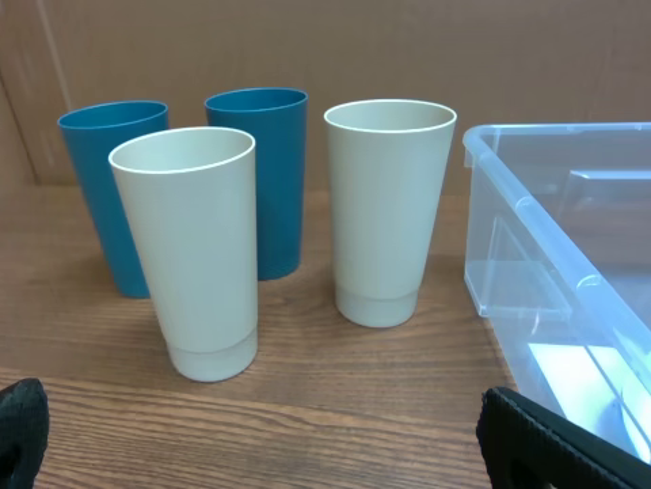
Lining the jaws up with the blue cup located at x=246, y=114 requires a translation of 0.7 inches left and 0.5 inches up.
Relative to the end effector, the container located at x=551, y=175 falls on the right.
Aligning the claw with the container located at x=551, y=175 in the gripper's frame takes 9.6 inches right and 1.5 inches down.
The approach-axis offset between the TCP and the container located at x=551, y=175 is 11.5 inches.
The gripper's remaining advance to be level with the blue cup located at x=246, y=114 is 11.3 inches.
